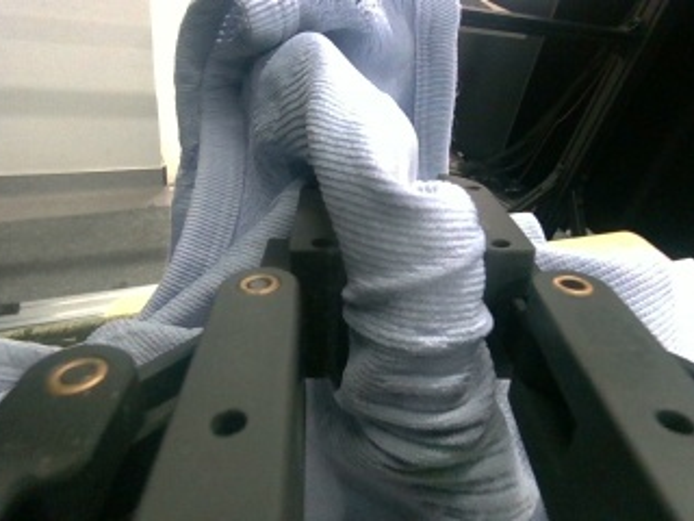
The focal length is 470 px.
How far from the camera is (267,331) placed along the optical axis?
0.069 meters

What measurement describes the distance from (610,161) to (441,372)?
5.696 feet

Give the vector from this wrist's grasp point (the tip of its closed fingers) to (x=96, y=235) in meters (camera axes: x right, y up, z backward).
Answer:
(-0.771, 0.072, -1.339)

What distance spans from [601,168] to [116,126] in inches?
63.13

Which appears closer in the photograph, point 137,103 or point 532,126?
point 137,103

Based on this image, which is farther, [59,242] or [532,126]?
[532,126]

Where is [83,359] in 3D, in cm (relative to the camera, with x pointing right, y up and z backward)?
(-3.5, -1.3, -6.4)

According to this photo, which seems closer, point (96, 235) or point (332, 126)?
point (332, 126)

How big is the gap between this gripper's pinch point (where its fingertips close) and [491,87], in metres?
1.987

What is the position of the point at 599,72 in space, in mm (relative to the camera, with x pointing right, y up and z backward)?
(810, 602, -1480)

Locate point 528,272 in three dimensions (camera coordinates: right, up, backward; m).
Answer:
(0.033, -0.002, -0.084)

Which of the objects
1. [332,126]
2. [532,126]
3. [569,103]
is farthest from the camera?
[532,126]

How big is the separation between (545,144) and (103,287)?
1.572 meters

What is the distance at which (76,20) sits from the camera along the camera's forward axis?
1274mm

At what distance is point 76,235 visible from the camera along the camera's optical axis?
142.9cm

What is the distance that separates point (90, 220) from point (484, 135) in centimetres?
155.5

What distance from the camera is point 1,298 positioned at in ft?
3.960

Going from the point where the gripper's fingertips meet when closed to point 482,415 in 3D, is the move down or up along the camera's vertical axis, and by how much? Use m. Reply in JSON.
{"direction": "down", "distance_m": 0.032}

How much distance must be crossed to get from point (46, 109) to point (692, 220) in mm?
1908

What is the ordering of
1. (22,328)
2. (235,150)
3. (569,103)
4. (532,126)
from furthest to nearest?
(532,126) > (569,103) > (22,328) > (235,150)

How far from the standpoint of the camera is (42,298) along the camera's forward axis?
1.232 meters

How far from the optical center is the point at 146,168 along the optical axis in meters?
1.626

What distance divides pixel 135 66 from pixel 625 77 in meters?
1.459

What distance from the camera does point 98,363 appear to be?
0.063m

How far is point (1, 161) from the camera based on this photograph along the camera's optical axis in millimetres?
1408

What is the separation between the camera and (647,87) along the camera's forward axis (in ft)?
4.561

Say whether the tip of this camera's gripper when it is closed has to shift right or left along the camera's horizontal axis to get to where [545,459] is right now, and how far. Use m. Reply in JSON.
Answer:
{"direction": "right", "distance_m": 0.024}
